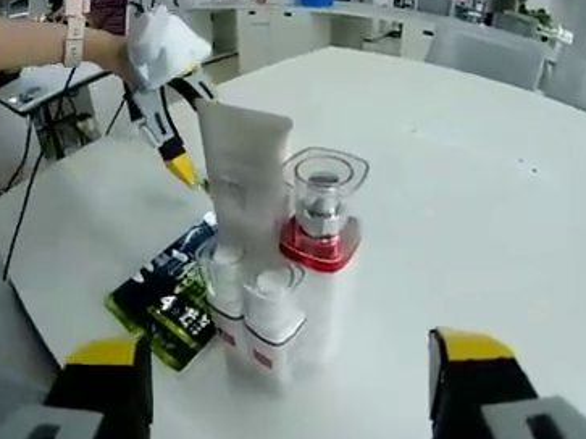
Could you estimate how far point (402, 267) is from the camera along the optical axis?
321 mm

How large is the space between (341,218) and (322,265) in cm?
2.5

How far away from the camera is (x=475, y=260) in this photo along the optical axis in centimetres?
32.2

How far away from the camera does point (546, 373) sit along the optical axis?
0.21 metres

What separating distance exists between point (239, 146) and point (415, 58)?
2.28 meters

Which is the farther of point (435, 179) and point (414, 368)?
point (435, 179)

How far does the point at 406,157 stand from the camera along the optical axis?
484 mm

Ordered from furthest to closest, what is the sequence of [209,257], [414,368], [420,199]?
[420,199] → [414,368] → [209,257]

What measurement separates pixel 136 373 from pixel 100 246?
1.021 feet

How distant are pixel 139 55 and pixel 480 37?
47.51 inches

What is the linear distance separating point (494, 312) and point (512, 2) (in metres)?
3.59

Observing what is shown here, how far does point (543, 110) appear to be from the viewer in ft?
2.23

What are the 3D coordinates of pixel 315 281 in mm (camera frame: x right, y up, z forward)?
(11, -32, 171)

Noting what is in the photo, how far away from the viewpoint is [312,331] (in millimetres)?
201

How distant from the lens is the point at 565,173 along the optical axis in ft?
1.47

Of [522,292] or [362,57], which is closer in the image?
[522,292]

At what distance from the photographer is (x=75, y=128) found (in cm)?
175.5

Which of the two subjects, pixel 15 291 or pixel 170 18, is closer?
pixel 170 18

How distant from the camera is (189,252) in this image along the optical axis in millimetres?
335

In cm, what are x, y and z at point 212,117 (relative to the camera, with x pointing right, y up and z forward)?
(-4.2, 5.3, 16.8)

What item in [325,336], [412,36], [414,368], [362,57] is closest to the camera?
[325,336]

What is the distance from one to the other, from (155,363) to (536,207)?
48.4cm

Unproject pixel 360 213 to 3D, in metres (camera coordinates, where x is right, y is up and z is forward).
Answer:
(0.078, 0.006, 0.386)
